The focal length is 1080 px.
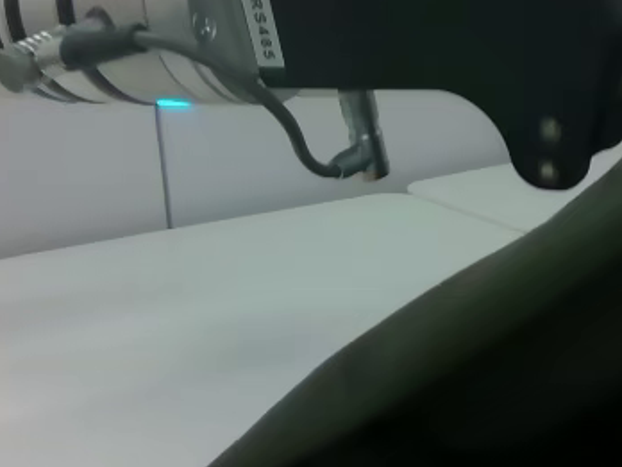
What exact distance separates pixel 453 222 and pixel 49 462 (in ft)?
1.33

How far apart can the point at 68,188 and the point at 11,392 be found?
297 millimetres

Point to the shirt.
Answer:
(621, 426)

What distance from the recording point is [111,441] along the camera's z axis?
0.48 m

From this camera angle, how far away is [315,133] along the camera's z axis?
89.5cm

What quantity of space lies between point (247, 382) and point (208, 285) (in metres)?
0.16

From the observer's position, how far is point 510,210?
818 millimetres

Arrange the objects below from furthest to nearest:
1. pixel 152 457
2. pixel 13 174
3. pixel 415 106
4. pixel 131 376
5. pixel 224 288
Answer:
1. pixel 415 106
2. pixel 13 174
3. pixel 224 288
4. pixel 131 376
5. pixel 152 457

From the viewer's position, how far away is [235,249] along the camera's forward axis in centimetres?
76.7

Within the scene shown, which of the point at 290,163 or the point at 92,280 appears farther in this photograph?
the point at 290,163

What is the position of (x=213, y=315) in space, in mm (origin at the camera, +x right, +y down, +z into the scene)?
(-57, 48, 634)

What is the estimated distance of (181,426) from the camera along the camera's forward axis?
0.49 meters

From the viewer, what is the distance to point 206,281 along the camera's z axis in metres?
0.70

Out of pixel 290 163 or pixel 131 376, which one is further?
pixel 290 163

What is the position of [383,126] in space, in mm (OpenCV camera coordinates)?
(62, -92, 924)

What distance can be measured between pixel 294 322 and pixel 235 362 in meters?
0.06

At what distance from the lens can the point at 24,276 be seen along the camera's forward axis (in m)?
0.74

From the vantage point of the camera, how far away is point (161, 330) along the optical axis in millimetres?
617
